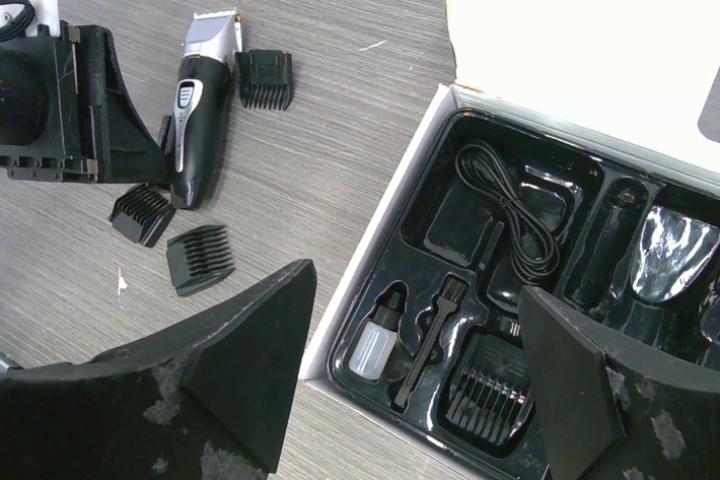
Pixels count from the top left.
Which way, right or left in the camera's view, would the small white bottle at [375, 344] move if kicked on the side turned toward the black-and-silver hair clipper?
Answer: right
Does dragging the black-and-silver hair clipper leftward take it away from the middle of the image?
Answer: yes
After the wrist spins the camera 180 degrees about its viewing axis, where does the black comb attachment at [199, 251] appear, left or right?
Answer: right
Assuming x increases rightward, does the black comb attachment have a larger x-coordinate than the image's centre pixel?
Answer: no
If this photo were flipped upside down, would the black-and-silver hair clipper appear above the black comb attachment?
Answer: no
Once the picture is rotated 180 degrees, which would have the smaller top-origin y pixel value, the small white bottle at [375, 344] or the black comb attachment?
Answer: the small white bottle
